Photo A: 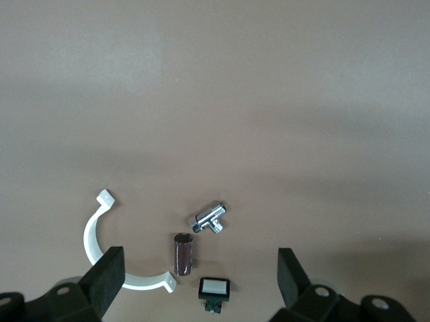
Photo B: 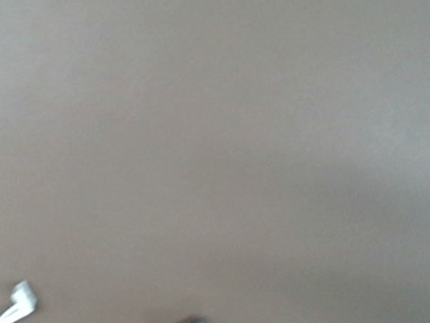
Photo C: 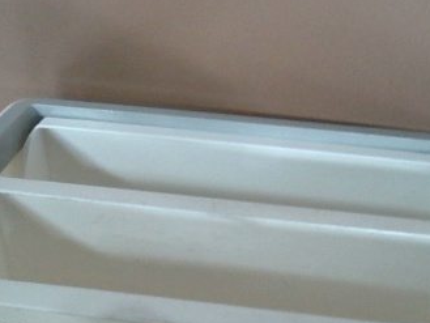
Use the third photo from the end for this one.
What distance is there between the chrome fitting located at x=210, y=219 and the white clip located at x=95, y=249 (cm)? 20.2 centimeters.
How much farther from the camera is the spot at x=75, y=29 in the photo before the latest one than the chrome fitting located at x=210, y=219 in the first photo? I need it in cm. 11.3 centimeters.
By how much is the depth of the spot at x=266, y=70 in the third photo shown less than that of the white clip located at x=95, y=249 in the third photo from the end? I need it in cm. 13.7 centimeters.
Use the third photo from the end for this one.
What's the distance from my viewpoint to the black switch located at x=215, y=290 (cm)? 41.5 centimeters.
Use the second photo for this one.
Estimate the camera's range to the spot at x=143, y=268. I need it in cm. 53.1 centimeters.
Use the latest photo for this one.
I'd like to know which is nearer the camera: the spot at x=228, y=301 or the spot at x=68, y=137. The spot at x=228, y=301.
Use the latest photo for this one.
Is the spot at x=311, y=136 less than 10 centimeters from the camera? No.
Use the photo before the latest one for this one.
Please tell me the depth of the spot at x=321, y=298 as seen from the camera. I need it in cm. 55.3 centimeters.
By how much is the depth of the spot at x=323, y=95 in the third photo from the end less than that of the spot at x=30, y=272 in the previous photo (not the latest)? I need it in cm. 17.2 centimeters.
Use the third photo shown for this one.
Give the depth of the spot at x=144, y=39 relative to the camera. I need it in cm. 28.9 centimeters.
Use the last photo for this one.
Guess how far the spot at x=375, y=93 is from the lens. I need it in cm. 28.7 centimeters.
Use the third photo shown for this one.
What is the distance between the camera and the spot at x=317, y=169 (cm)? 28.7 centimeters.
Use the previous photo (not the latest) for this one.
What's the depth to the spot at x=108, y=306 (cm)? 53.1 centimeters.
